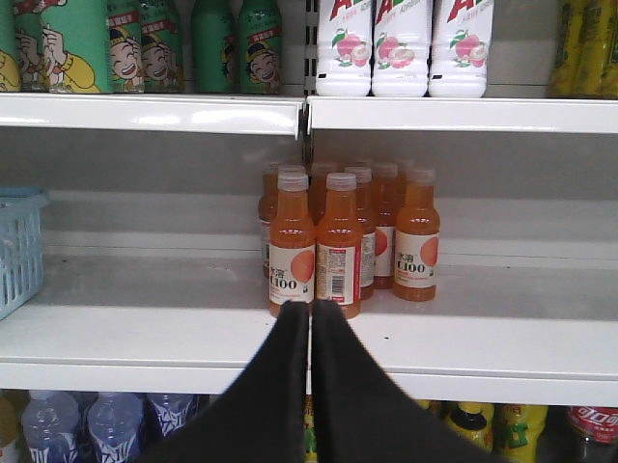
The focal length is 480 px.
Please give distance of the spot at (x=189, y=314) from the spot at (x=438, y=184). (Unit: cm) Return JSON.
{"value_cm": 46.9}
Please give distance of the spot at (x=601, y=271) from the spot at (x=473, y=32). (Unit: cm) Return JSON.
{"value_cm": 55.1}
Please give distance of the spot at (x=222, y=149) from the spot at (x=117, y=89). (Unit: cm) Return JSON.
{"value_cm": 27.9}
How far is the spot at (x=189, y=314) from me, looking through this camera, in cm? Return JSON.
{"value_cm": 66.2}
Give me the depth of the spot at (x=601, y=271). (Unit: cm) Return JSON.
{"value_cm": 83.8}
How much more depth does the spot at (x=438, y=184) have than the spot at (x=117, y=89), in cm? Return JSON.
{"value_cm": 27.0}
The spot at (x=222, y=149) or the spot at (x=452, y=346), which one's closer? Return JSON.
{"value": "spot at (x=452, y=346)"}
